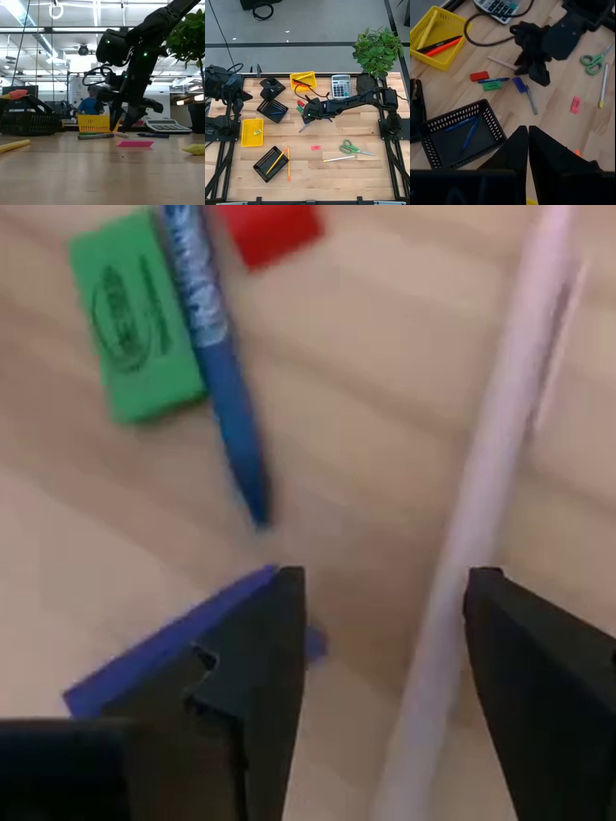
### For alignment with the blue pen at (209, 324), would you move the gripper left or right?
left

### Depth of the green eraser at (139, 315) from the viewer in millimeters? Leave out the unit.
131

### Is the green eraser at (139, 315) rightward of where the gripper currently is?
No

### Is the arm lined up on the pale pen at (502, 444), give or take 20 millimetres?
No

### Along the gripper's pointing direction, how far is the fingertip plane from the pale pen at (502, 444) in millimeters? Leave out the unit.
21

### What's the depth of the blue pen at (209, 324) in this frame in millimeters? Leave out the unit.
128

